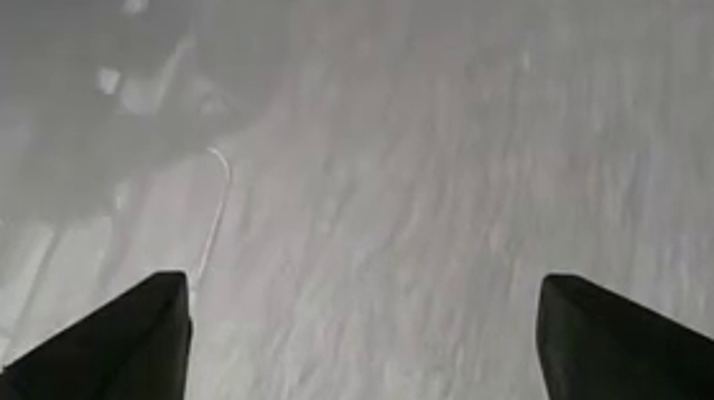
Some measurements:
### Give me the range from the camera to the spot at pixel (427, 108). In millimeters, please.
It's roughly 341mm from the lens.

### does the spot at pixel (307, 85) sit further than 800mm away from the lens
no

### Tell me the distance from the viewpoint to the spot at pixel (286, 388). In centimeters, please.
It's about 27cm away.

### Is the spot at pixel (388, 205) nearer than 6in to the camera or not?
no

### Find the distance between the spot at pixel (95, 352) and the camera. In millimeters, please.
78mm from the camera.

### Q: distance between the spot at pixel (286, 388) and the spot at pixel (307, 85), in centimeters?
Just about 12cm.

